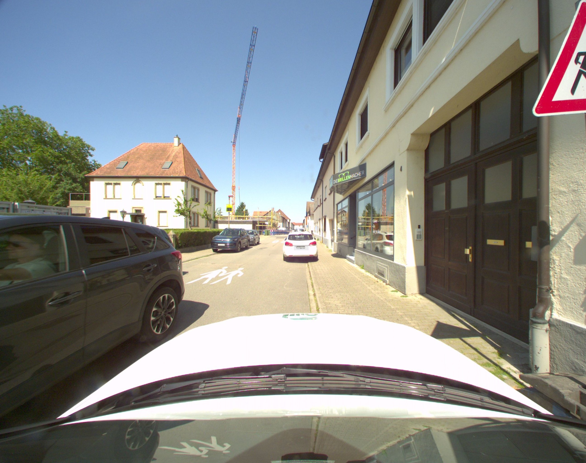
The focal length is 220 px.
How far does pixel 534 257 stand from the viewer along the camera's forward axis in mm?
2117

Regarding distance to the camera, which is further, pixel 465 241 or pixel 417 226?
pixel 417 226

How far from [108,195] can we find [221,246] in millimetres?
23336

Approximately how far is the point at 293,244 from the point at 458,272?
7344 mm

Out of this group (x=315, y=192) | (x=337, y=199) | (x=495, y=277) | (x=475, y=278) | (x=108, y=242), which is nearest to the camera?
(x=108, y=242)

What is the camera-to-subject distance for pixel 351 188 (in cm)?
1044

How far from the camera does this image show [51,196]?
14236mm

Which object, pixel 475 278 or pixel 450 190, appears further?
pixel 450 190

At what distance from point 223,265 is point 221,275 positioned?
7.64 feet

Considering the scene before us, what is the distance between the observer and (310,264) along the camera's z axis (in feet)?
33.3

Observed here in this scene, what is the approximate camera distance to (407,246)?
504 centimetres

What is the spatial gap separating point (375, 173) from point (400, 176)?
6.30 feet

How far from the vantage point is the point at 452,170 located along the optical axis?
406 cm

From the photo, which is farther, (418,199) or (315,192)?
(315,192)

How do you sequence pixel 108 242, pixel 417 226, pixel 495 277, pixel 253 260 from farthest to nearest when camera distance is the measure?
pixel 253 260, pixel 417 226, pixel 495 277, pixel 108 242

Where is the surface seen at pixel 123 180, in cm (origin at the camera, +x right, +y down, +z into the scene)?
(-2154, -605, 2722)

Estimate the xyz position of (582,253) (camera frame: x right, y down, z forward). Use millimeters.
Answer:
(2442, 196, 1873)

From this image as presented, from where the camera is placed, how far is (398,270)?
5.30 metres

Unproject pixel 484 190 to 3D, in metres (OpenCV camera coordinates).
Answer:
(2.91, -0.61, 3.40)

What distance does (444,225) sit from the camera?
14.3 ft

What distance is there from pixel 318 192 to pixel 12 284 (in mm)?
28809

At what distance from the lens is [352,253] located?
11.0 meters

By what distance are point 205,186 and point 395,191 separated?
3209 cm
